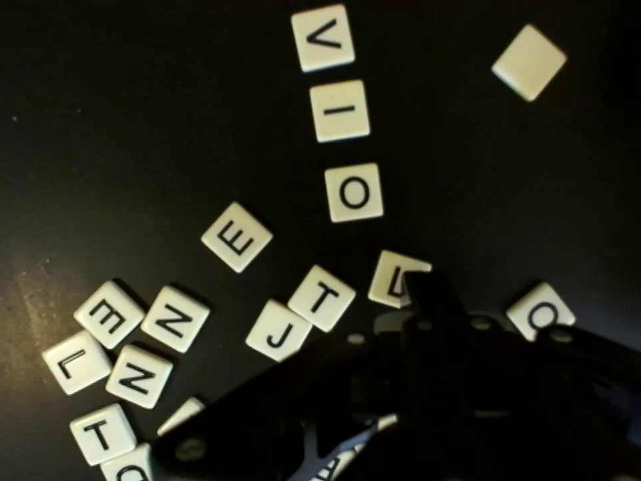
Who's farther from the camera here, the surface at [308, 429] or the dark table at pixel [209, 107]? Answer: It would be the dark table at pixel [209, 107].
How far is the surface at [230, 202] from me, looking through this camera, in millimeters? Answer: About 175 mm.
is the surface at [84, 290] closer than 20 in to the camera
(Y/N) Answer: Y
